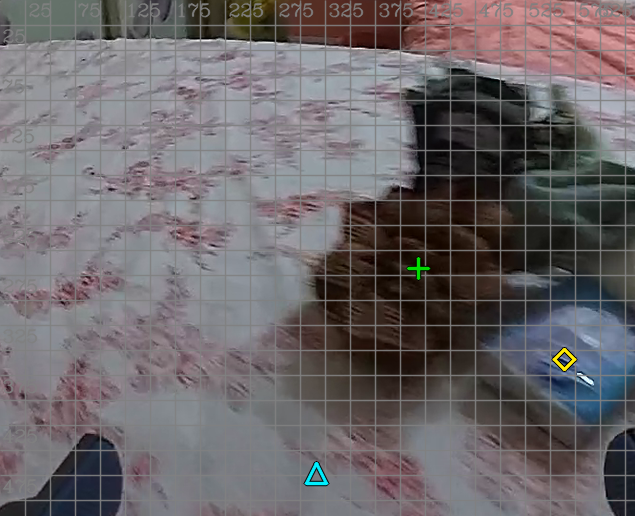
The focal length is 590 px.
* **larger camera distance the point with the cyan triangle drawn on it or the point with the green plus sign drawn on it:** point with the green plus sign drawn on it
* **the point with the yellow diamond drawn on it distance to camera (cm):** 20.9
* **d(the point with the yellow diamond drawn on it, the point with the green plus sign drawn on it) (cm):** 6.9
